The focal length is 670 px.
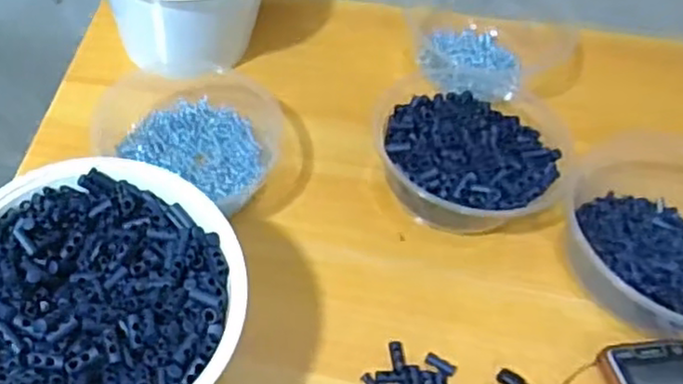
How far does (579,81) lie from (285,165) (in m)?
0.287

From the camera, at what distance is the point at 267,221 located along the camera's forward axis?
524mm

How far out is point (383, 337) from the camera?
1.577 ft

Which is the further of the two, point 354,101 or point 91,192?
point 354,101

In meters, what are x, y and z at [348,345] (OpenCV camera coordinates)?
(0.001, 0.102, 0.474)

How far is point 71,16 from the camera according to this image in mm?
727

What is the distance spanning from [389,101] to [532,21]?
223 millimetres

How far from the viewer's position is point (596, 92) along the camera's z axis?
0.671 m

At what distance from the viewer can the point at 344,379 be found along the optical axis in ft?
1.507

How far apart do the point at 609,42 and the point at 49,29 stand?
0.587 meters

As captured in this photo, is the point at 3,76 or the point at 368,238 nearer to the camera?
the point at 368,238

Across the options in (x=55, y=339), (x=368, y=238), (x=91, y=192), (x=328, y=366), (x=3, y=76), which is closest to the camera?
(x=55, y=339)

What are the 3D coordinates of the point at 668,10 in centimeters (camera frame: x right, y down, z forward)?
(28.2, -16.7, 70.0)

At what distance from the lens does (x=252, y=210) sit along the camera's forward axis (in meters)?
0.528

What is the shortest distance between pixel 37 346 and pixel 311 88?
1.199 ft

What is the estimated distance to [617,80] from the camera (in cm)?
67.1

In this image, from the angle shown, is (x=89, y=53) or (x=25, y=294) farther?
(x=89, y=53)

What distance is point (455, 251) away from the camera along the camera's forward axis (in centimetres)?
53.6

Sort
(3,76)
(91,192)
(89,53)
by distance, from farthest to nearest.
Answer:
(3,76), (89,53), (91,192)

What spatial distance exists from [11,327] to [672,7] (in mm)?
636

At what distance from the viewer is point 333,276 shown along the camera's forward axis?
50.3cm

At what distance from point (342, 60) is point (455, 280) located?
0.745 feet

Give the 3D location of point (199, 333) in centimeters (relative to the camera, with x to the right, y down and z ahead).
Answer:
(-7.5, 7.4, 35.0)
